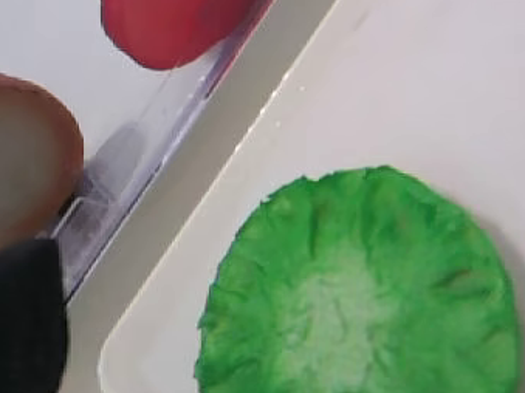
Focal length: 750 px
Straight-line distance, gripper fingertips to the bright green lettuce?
13.1 cm
